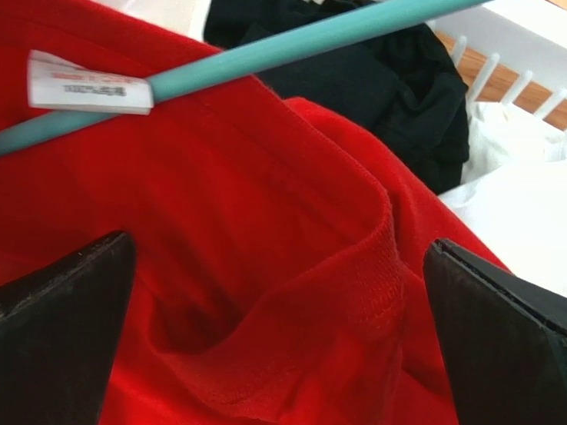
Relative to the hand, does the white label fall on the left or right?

left

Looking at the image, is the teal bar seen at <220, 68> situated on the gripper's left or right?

left

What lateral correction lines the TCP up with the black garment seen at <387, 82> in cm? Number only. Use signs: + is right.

5.4

